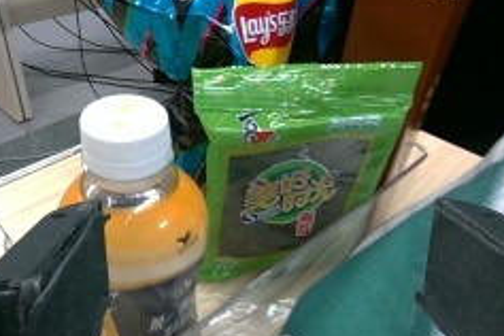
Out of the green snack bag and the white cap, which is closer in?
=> The white cap.
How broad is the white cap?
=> 0.029 m.
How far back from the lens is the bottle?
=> 0.162 m.
